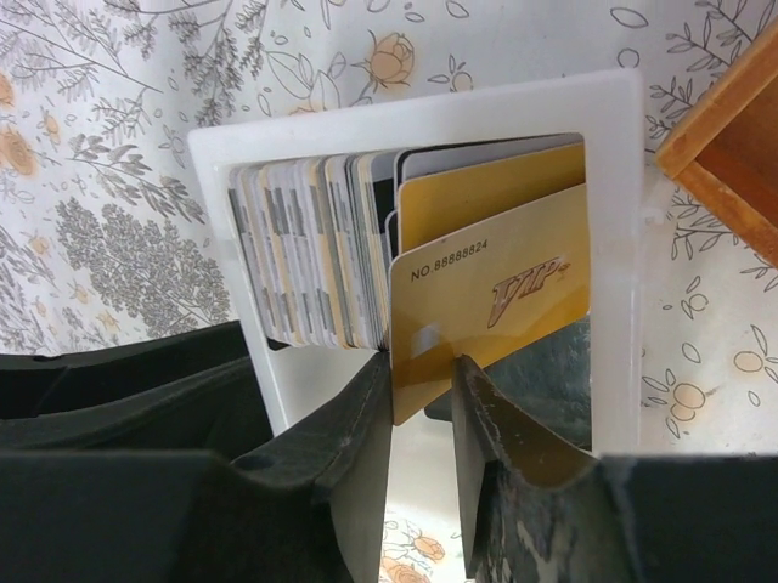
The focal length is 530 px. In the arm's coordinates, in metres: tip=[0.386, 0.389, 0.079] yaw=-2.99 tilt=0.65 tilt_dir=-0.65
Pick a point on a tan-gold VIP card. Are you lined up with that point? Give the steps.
Tan-gold VIP card: pixel (489, 292)
Going straight down, the gripper lands at: (422, 361)
Offset right in the image ~ 0.017 m
Offset up in the image ~ 0.023 m
Image right, in the arm's axes = (cos(yaw), sin(yaw)) = (cos(-2.99), sin(-2.99)) = (-0.989, -0.151)
Image up, in the arm's axes = (-sin(yaw), cos(yaw)) = (0.151, -0.989)
Move = offset right * image right + offset up * image up = 0.017 * (-0.989, -0.151) + 0.023 * (0.151, -0.989) = (-0.013, -0.025) m
Goal = tip + move = (0.386, 0.389) + (-0.013, -0.025) = (0.373, 0.364) m
Distance to move = sqrt((-0.013)**2 + (-0.025)**2) = 0.028 m
Lined up (within 0.02 m)? 0.028 >= 0.02, so no
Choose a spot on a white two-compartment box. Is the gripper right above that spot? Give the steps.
White two-compartment box: pixel (416, 109)
Going straight down, the gripper lands at: (422, 361)
Offset right in the image ~ 0.002 m
Offset up in the image ~ 0.068 m
Image right, in the arm's axes = (cos(yaw), sin(yaw)) = (cos(-2.99), sin(-2.99)) = (-0.989, -0.151)
Image up, in the arm's axes = (-sin(yaw), cos(yaw)) = (0.151, -0.989)
Move = offset right * image right + offset up * image up = 0.002 * (-0.989, -0.151) + 0.068 * (0.151, -0.989) = (0.008, -0.068) m
Goal = tip + move = (0.386, 0.389) + (0.008, -0.068) = (0.394, 0.321) m
Distance to move = sqrt(0.008**2 + (-0.068)**2) = 0.068 m
Lined up (within 0.02 m)? 0.068 >= 0.02, so no
